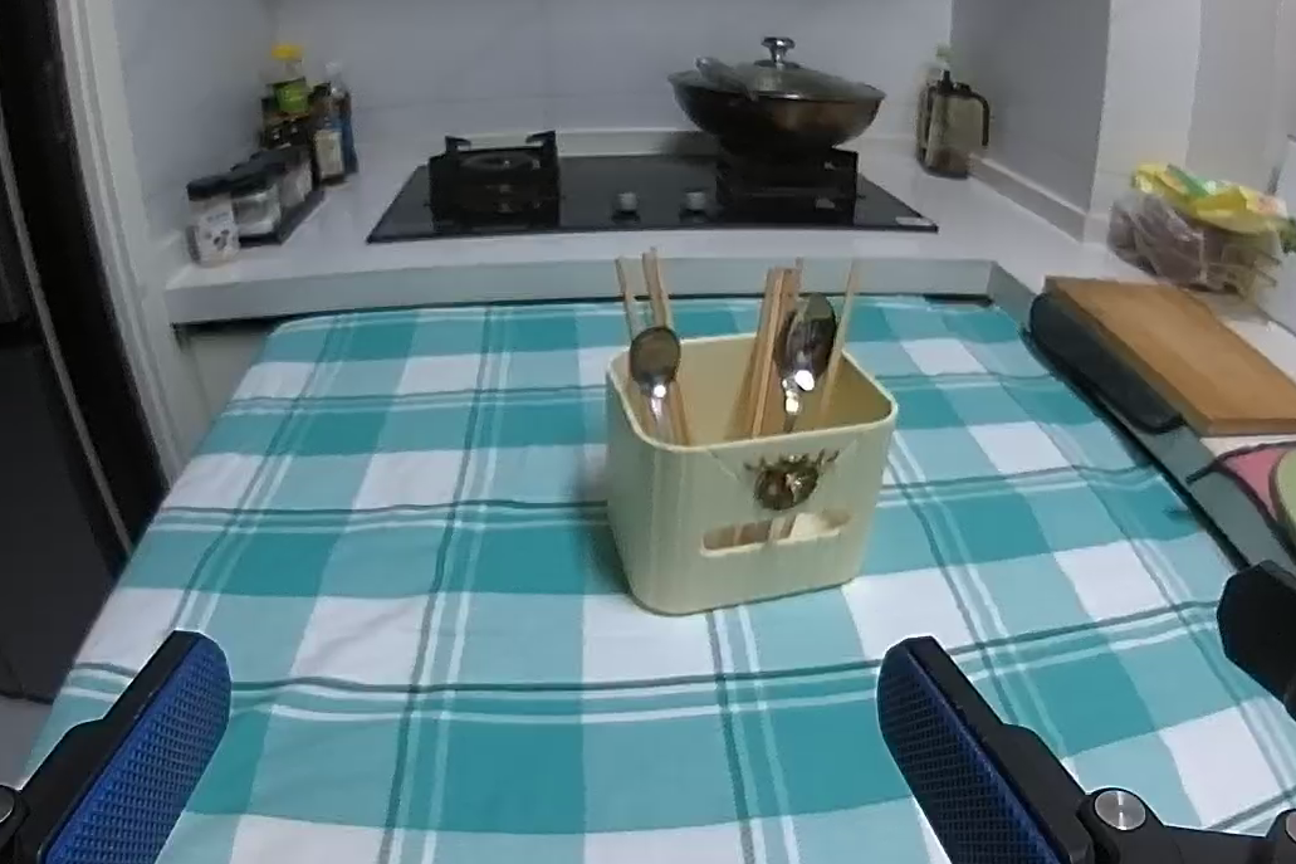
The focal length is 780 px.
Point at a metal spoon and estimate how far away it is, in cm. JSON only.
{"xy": [803, 351], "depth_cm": 50.2}
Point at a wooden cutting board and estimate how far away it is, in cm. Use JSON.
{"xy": [1180, 333], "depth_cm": 61.4}
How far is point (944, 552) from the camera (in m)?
0.499
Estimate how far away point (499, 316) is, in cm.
86.1
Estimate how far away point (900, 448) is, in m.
0.615
